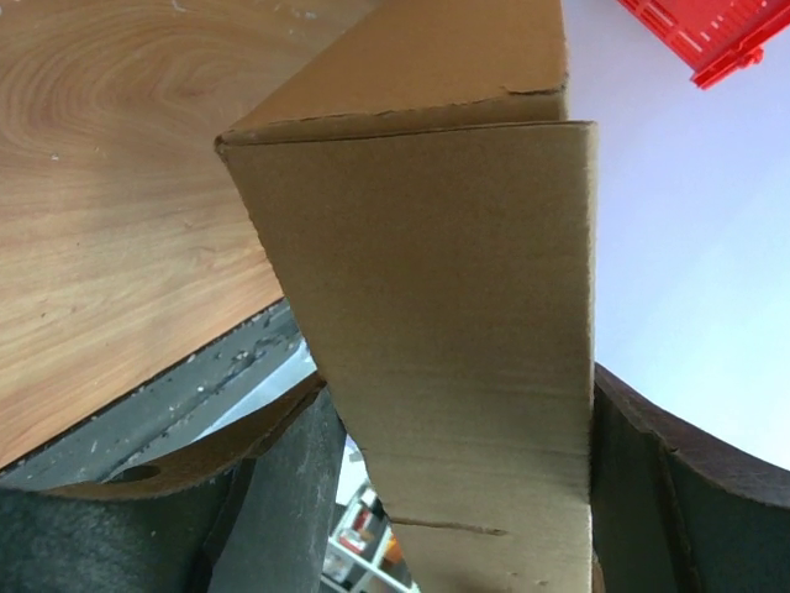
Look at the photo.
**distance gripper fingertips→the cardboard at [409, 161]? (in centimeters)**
8.2 centimeters

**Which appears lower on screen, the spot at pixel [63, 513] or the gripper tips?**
the spot at pixel [63, 513]

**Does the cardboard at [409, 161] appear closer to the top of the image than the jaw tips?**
yes

